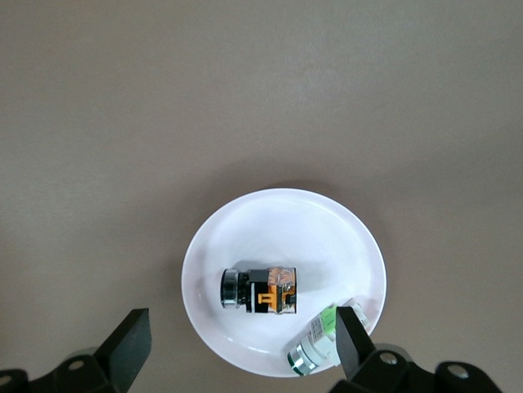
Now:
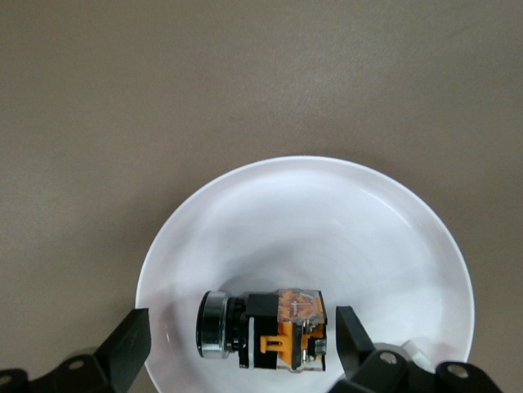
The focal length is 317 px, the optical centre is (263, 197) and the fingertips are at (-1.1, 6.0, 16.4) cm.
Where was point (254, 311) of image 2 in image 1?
[254, 280]
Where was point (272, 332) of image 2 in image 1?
[265, 291]
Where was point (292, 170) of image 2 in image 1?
[276, 195]
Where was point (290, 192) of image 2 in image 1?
[275, 208]
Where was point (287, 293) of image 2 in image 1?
[274, 269]
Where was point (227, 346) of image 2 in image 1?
[238, 301]
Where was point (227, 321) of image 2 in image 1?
[238, 286]
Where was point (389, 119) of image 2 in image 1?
[336, 162]
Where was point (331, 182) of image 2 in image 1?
[300, 202]
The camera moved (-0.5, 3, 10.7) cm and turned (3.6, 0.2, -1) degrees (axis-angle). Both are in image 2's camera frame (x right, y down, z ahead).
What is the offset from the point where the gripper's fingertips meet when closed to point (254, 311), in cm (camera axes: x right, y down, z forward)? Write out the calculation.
In image 1: (254, 280)
Lens distortion: small
Without the rotation = (254, 280) rotated by (-3.6, -0.2, 1) degrees = (251, 301)
Parallax in y = 301 - 311 = -10 px
Pixels from centre = 301 - 197 = 104 px
Depth = (focal length · move down - pixels from centre · move ahead) / parallax = (317 · 3 - 104 · 10.7) / (-10) = (951 - 1112.8) / (-10) = -161.8 / (-10) = 16.2 cm
Right of the camera = (x - centre x) · depth / focal length = (254 - 263) · 16.2 / 317 = -0.5 cm
Down from the camera = (y - centre y) · depth / focal length = (311 - 197) · 16.2 / 317 = 5.8 cm
From the fingertips = (right, down, depth) - fingertips = (-0.5, 5.8, 16.2) - (-1.1, 6.0, 16.4) = (0.6, -0.2, -0.2) cm
Would closing now pinch that exact spot? yes
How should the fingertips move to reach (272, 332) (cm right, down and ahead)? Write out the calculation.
In image 1: (265, 291)
Lens distortion: small
Without the rotation = (265, 291) rotated by (-3.6, -0.2, 1) degrees = (262, 313)
Parallax in y = 313 - 332 = -19 px
Pixels from centre = 313 - 197 = 116 px
Depth = (focal length · move down - pixels from centre · move ahead) / parallax = (317 · 3 - 116 · 10.7) / (-19) = (951 - 1241.2) / (-19) = -290.2 / (-19) = 15.3 cm
Right of the camera = (x - centre x) · depth / focal length = (272 - 263) · 15.3 / 317 = 0.4 cm
Down from the camera = (y - centre y) · depth / focal length = (332 - 197) · 15.3 / 317 = 6.5 cm
From the fingertips = (right, down, depth) - fingertips = (0.4, 6.5, 15.3) - (-1.1, 6.0, 16.4) = (1.5, 0.5, -1.1) cm
Would closing now pinch that exact spot? yes
